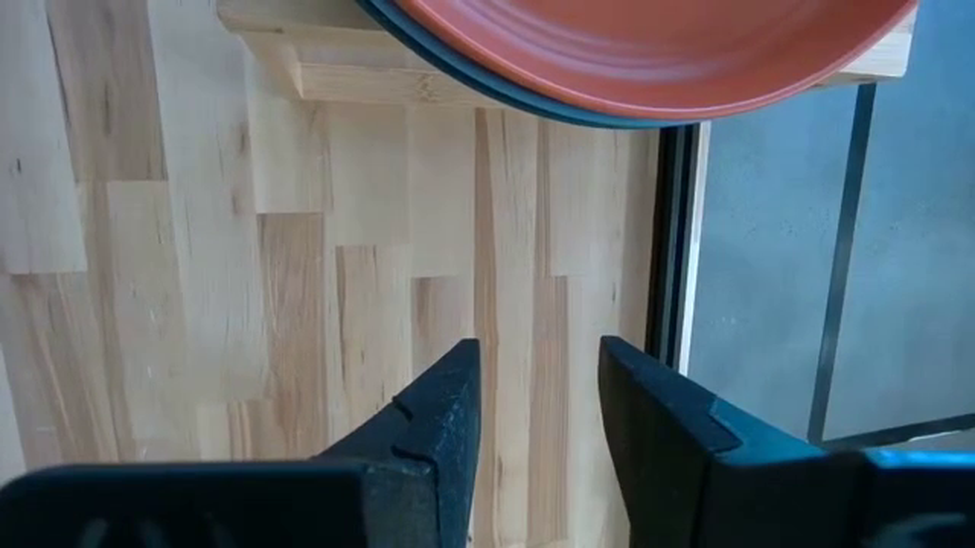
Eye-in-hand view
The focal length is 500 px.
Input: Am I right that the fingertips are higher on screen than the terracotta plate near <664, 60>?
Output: no
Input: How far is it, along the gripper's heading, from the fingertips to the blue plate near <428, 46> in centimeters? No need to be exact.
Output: 2
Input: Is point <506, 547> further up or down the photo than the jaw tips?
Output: down
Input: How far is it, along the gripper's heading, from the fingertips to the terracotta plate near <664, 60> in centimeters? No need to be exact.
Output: 4
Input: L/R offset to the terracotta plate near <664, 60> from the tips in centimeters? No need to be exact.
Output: 3 right
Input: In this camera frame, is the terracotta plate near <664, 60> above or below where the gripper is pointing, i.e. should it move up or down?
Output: up
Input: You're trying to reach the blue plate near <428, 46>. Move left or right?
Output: left
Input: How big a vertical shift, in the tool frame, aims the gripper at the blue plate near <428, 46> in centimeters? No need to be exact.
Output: 6 up
